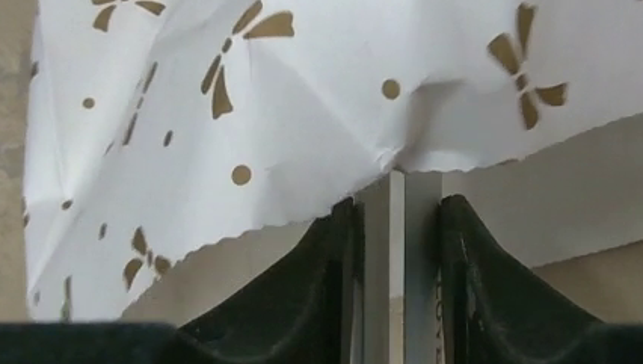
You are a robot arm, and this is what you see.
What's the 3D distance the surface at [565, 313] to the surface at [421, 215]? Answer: 4.8 cm
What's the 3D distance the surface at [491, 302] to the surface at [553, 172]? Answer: 12.0 cm
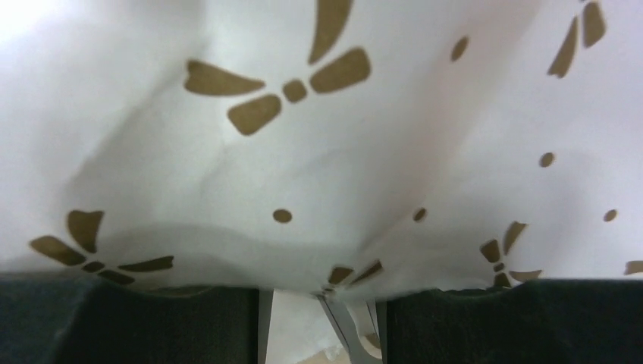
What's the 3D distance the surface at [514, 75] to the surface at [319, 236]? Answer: 4.9 cm
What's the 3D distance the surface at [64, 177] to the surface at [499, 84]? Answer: 8.0 cm
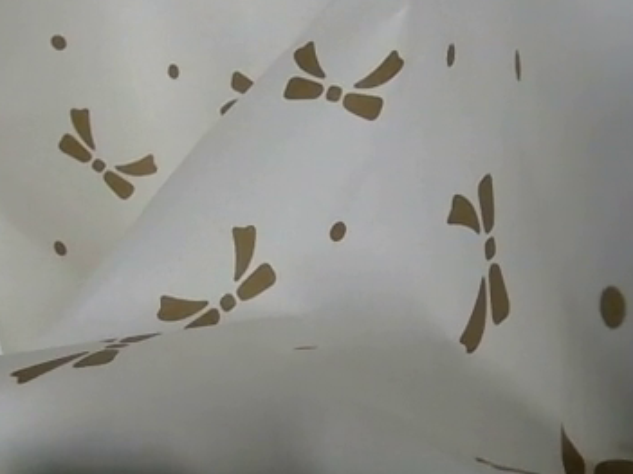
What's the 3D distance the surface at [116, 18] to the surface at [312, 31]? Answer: 5.4 cm
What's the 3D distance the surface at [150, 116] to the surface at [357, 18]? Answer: 5.9 cm
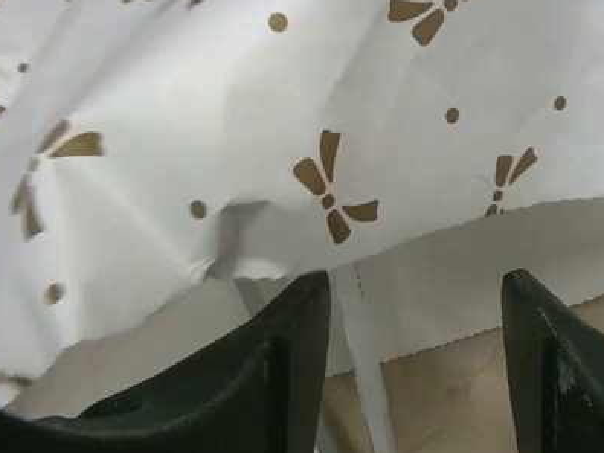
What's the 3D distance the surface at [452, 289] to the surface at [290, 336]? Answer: 9.3 cm
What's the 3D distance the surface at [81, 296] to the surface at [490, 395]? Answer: 12.4 cm
